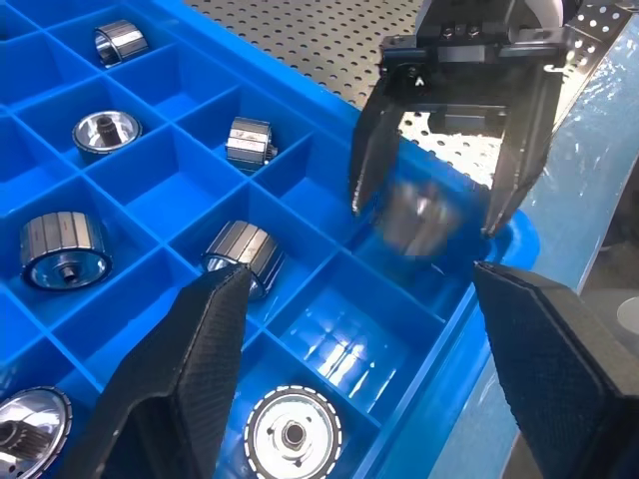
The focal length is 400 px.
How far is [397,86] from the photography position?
7.22 inches

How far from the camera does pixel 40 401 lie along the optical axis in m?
0.138

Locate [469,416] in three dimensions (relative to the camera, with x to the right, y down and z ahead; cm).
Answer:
(6.8, 7.9, 17.7)

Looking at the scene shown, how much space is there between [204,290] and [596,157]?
1.116 feet

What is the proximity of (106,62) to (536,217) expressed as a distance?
302 mm

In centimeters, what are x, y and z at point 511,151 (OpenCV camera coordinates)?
(7.1, -3.4, 14.4)

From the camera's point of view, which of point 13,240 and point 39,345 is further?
point 13,240

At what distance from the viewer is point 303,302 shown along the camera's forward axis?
187 millimetres

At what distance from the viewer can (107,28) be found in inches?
9.60

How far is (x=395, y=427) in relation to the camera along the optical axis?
0.129 metres

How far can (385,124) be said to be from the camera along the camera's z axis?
0.578ft

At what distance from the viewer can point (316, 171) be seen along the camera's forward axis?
0.762 feet

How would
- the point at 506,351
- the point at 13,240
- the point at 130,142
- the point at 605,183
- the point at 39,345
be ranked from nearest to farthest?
the point at 506,351
the point at 39,345
the point at 13,240
the point at 130,142
the point at 605,183

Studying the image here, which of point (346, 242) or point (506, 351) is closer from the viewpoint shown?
point (506, 351)

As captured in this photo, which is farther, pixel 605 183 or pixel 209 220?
pixel 605 183

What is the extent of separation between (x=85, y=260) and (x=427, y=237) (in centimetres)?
15.1

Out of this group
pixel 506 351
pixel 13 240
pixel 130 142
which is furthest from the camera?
pixel 130 142

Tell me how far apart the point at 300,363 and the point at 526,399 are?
9.5cm

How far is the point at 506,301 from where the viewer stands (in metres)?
0.086

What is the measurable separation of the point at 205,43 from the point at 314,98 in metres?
0.080

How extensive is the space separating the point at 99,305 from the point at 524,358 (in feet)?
0.496

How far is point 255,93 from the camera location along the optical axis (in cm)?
22.7

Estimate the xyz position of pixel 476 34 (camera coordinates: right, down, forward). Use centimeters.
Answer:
(6.1, -8.1, 15.0)
